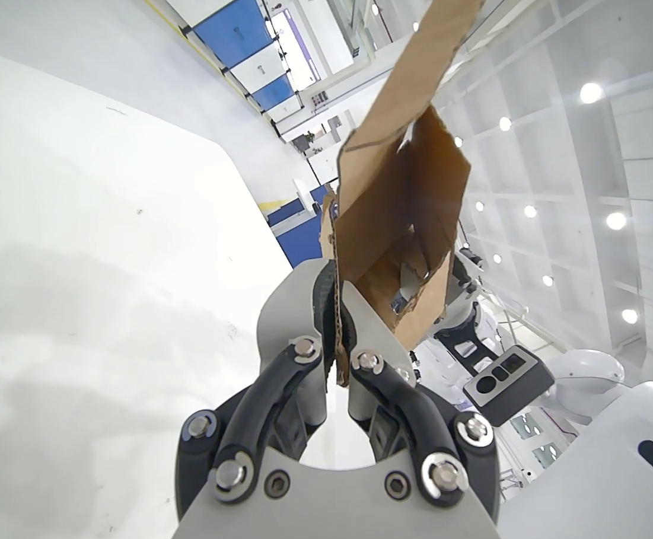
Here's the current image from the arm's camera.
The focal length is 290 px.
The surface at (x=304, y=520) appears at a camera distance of 51 mm.
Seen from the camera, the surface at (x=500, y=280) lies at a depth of 6856 mm.
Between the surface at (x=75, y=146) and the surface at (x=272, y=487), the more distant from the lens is the surface at (x=75, y=146).
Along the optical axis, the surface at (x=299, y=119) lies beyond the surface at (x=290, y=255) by 5255 mm.
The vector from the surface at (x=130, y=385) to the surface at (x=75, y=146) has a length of 217 mm.
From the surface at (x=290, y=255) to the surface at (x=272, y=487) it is 1189 mm.
